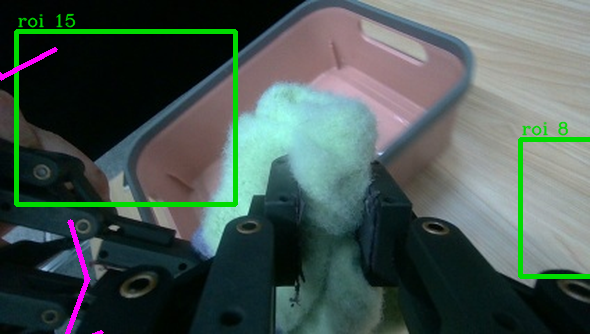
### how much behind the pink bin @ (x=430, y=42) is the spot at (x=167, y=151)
about 8.2 cm

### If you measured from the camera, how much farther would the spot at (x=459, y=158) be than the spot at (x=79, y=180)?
about 15.7 cm

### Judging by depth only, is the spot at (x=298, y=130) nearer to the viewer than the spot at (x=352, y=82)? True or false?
true

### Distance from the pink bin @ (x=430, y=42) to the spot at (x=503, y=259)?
about 17.1 cm

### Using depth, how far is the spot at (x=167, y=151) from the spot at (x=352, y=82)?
about 21.8 cm

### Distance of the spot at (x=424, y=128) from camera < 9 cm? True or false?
false

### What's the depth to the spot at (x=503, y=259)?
about 21.7 cm

